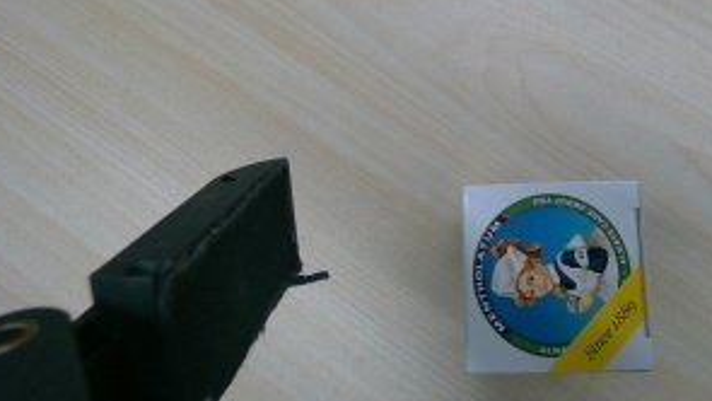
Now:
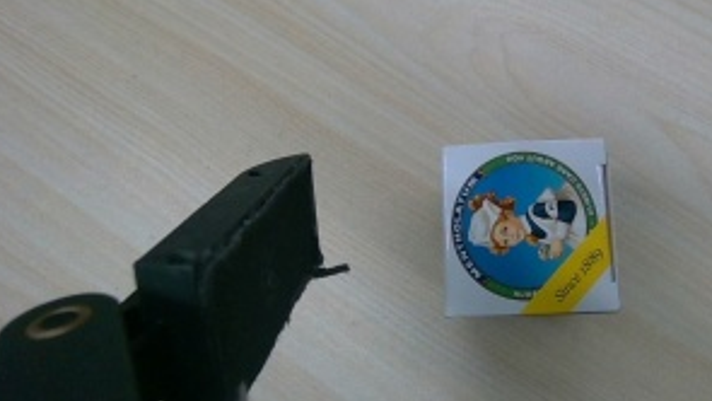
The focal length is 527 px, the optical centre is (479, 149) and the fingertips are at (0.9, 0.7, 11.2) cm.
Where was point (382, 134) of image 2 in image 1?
[391, 157]
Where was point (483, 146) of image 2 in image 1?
[507, 186]
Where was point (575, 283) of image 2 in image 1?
[607, 339]
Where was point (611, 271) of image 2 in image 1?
[645, 326]
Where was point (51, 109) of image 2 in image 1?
[39, 125]
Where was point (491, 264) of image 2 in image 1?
[516, 317]
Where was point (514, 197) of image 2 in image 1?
[541, 243]
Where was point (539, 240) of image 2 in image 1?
[568, 291]
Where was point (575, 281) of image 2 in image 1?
[607, 337]
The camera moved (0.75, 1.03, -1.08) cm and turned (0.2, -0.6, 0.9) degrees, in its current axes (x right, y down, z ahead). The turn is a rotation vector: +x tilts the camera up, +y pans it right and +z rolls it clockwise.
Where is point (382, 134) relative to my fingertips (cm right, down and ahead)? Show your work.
In image 1: (391, 157)
Lens distortion: small
Corrected for the turn = (391, 157) rotated by (-0.2, 0.6, -0.9) degrees = (397, 160)
Disparity in y = 160 - 134 = 26 px
Pixels from centre = 160 - 149 = 11 px
Depth = (focal length × move down - pixels from centre × move ahead) / disparity = (527 × 1.03 - 11 × (-1.08)) / 26 = (542.81 - (-11.88)) / 26 = 554.69 / 26 = 21.3 cm
Right of the camera = (x - centre x) × depth / focal length = (382 - 479) × 21.3 / 527 = -3.9 cm
Down from the camera = (y - centre y) × depth / focal length = (134 - 149) × 21.3 / 527 = -0.6 cm
Offset = (right, down, depth) - fingertips = (-3.9, -0.6, 21.3) - (0.9, 0.7, 11.2) = (-4.8, -1.3, 10.1) cm
Between the fingers? no
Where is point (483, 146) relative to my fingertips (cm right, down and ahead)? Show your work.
In image 1: (507, 186)
Lens distortion: small
Corrected for the turn = (507, 186) rotated by (-0.2, 0.6, -0.9) degrees = (513, 187)
Disparity in y = 187 - 146 = 41 px
Pixels from centre = 187 - 149 = 38 px
Depth = (focal length × move down - pixels from centre × move ahead) / disparity = (527 × 1.03 - 38 × (-1.08)) / 41 = (542.81 - (-41.04)) / 41 = 583.85 / 41 = 14.2 cm
Right of the camera = (x - centre x) × depth / focal length = (483 - 479) × 14.2 / 527 = 0.1 cm
Down from the camera = (y - centre y) × depth / focal length = (146 - 149) × 14.2 / 527 = -0.1 cm
Offset = (right, down, depth) - fingertips = (0.1, -0.1, 14.2) - (0.9, 0.7, 11.2) = (-0.8, -0.8, 3.0) cm
Between the fingers? no
